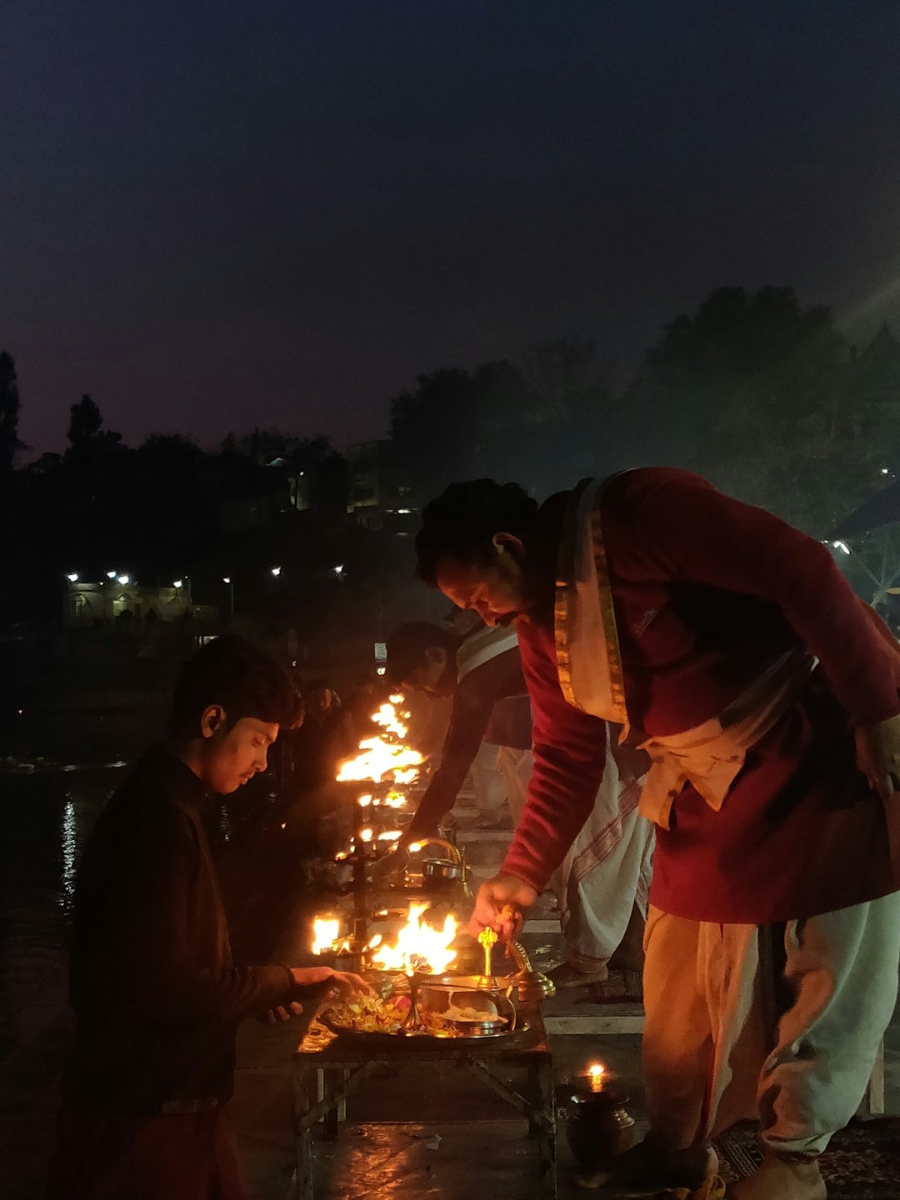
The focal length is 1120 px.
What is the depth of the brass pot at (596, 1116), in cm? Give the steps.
Edge pixels: (586, 1065), (611, 1161)
Physical size ≈ 36.5 cm
Size in pixels = √((611 − 586)² + (1161 − 1065)²) = 99 px
Distance = focal length × physical size / size in pixels = 1120 × 36.5 / 99 = 412.9 cm
